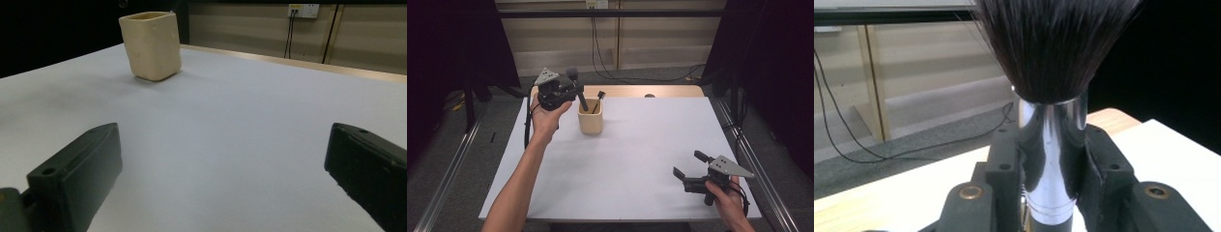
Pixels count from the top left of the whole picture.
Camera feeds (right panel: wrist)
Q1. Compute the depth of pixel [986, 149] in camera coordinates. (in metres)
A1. About 0.490 m.

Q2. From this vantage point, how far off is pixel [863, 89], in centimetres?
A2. 130.2 cm, roughly.

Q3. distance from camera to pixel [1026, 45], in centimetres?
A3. About 6.8 cm.

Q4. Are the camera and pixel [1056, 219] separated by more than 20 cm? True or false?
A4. False

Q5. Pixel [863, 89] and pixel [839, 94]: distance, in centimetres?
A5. 9.7 cm

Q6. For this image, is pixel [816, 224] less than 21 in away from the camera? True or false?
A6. True

